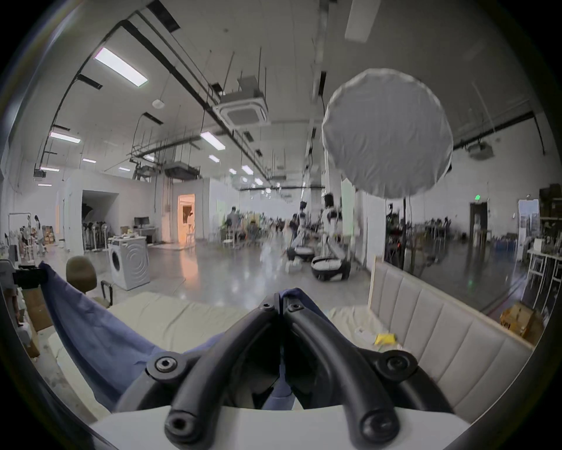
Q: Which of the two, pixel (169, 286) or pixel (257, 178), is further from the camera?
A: Pixel (257, 178)
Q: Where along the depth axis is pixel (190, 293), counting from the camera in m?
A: 2.27 meters
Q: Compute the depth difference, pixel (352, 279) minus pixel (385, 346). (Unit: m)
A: 2.22 meters
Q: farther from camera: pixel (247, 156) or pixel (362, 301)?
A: Pixel (247, 156)
